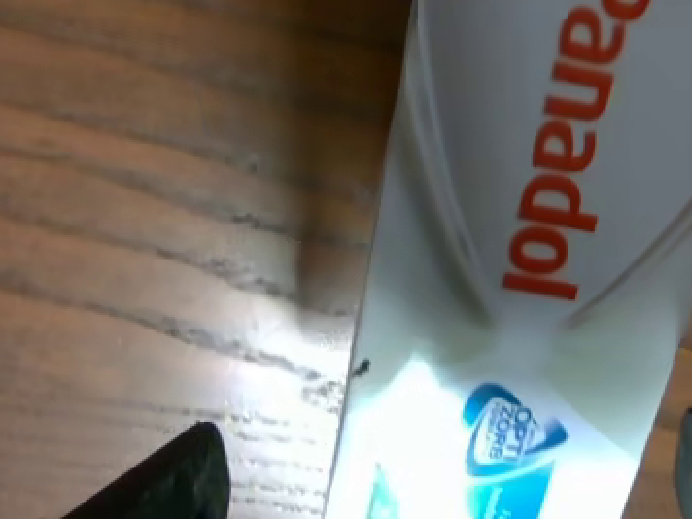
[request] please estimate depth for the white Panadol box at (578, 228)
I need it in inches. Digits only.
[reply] 3.4
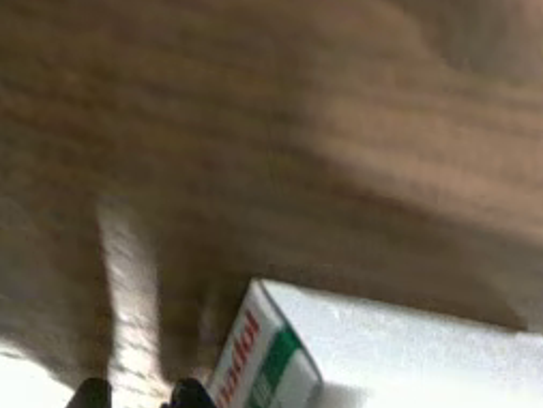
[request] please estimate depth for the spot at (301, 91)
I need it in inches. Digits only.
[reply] 3.6
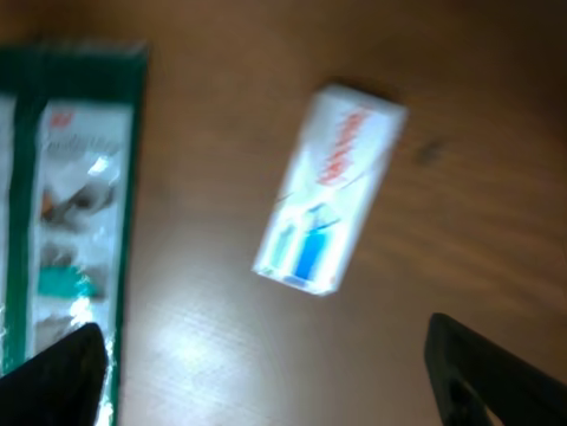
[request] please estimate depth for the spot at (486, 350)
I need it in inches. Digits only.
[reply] 3.0
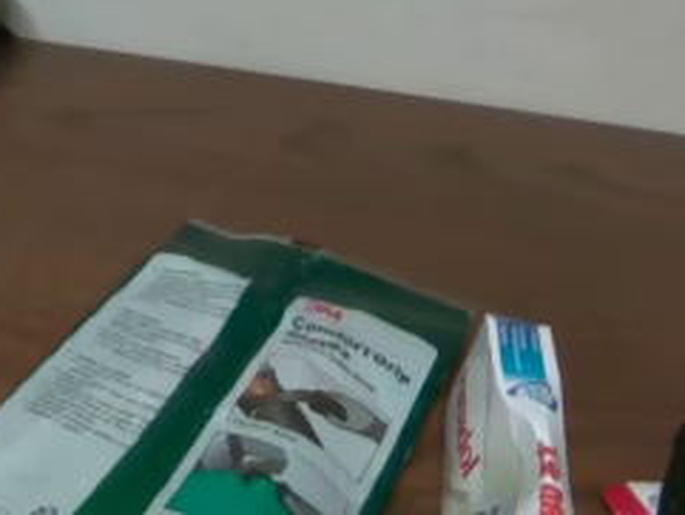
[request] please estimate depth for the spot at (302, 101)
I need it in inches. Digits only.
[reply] 23.1
